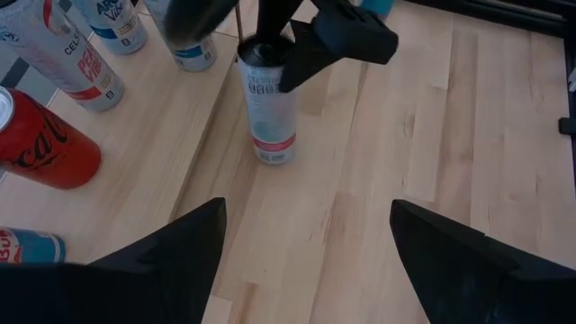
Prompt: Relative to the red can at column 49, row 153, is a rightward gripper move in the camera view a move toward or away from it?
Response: away from

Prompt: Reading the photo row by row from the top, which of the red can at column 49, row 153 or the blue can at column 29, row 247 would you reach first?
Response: the red can

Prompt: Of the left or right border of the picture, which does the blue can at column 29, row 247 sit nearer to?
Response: left

